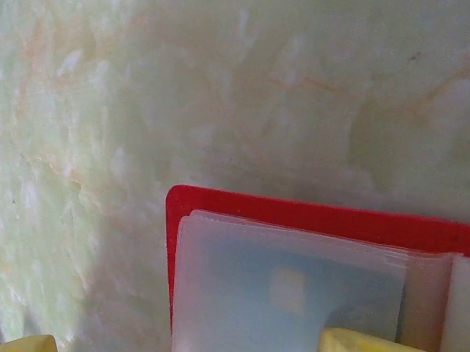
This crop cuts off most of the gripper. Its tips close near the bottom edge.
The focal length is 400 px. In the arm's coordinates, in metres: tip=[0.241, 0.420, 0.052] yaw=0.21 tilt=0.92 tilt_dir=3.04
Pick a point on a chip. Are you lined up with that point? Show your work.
Chip: pixel (289, 288)
Where the gripper would land if it went straight down: (255, 318)
Offset right in the picture: about 0.010 m
Offset up in the picture: about 0.011 m
Picture right, in the arm's axes = (cos(yaw), sin(yaw)) = (cos(0.21), sin(0.21)) = (0.978, 0.208)
Picture up, in the arm's axes = (-sin(yaw), cos(yaw)) = (-0.208, 0.978)
Move = offset right * picture right + offset up * picture up = 0.010 * (0.978, 0.208) + 0.011 * (-0.208, 0.978) = (0.007, 0.013) m
Goal = tip + move = (0.241, 0.420) + (0.007, 0.013) = (0.248, 0.433) m
Length of the move = sqrt(0.007^2 + 0.013^2) = 0.015 m
Lined up (within 0.02 m)? 0.015 < 0.02, so yes
